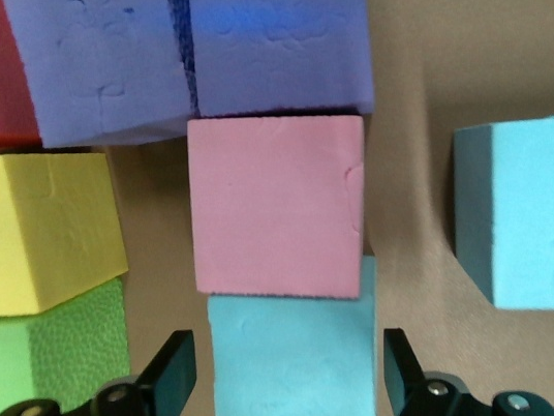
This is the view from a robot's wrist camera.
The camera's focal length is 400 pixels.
[INFO] the pink block located at (276, 205) offset left or right of the gripper: 0.003 meters to the left
[INFO] the green block located at (51, 364) left/right of gripper: left
[INFO] finger alignment to the purple block located at (278, 24): 0.001 meters to the left, then 0.119 meters up
[INFO] the light blue block located at (293, 364) fingertip range: 0.022 meters
[INFO] the green block located at (51, 364) offset from the fingertips along pointing direction: 0.006 meters
